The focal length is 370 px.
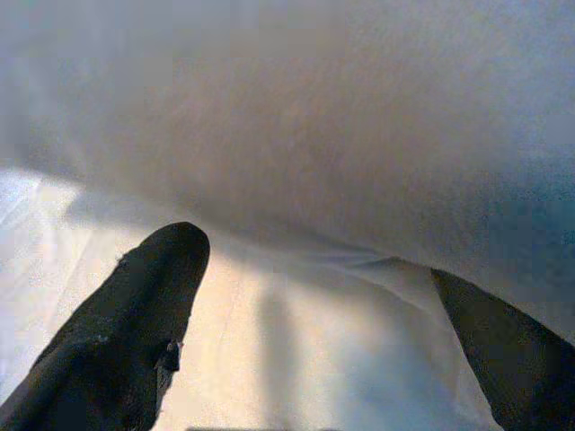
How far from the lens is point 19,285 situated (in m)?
0.250

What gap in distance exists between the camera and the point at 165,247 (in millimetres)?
83

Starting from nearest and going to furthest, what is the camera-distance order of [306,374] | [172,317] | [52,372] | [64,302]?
1. [52,372]
2. [172,317]
3. [306,374]
4. [64,302]

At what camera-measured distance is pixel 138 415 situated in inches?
2.70

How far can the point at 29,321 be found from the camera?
237mm

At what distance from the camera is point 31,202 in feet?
0.865

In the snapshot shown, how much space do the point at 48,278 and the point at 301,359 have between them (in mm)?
186

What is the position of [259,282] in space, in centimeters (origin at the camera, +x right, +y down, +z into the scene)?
(-1.4, 3.0, 17.1)

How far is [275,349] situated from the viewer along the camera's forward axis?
17.0 cm

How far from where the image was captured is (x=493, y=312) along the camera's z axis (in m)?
0.079

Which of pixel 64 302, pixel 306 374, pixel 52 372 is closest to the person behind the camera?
pixel 52 372

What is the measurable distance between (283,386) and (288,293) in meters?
0.041

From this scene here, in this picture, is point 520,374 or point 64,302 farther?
point 64,302

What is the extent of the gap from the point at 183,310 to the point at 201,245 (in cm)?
1.9

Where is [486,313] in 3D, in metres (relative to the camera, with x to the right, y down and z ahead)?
(0.043, 0.021, 0.081)

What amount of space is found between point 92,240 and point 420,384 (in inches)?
7.70

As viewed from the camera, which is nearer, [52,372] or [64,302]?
[52,372]

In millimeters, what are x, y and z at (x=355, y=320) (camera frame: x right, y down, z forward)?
(27, 42, 152)

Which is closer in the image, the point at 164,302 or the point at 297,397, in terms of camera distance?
the point at 164,302

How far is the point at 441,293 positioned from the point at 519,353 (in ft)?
0.085

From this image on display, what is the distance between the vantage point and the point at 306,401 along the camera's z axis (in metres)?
0.157

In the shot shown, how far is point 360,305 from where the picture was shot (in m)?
0.151
